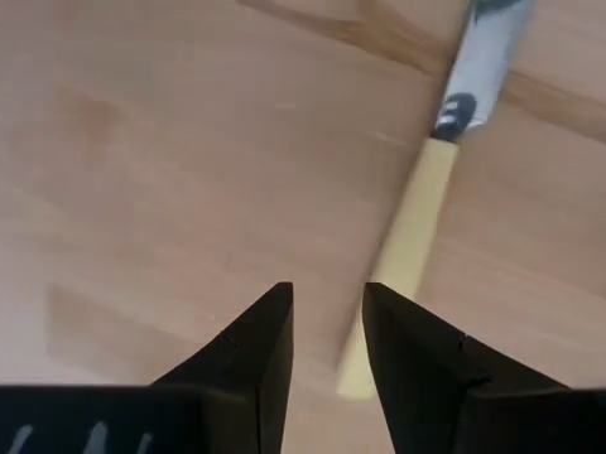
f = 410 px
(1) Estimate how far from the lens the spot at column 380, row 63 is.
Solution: It's 12.6 centimeters away.
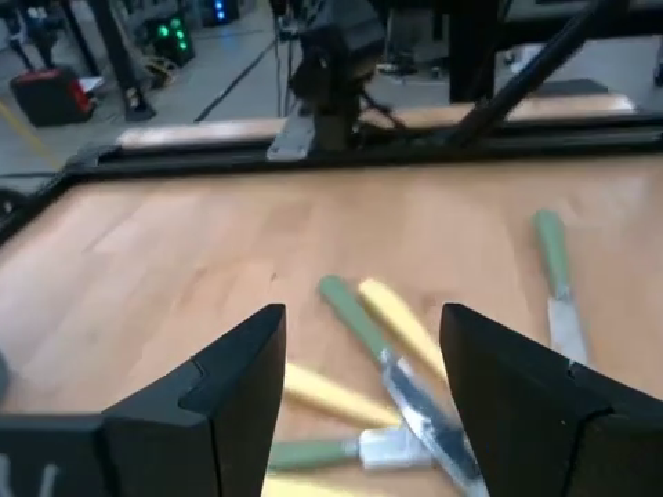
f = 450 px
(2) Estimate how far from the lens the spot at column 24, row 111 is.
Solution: It's 363.7 centimeters away.
